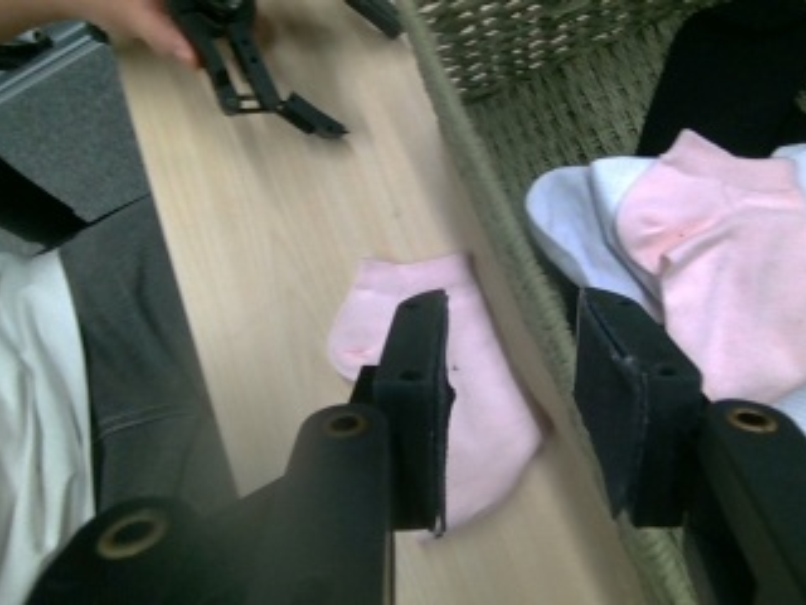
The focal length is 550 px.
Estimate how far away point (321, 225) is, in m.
0.346
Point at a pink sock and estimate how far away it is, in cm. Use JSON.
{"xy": [716, 223], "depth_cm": 26.5}
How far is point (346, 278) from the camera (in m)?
0.336
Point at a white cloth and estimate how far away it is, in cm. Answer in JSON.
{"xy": [11, 439], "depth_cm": 36.4}
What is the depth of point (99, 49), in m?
1.295
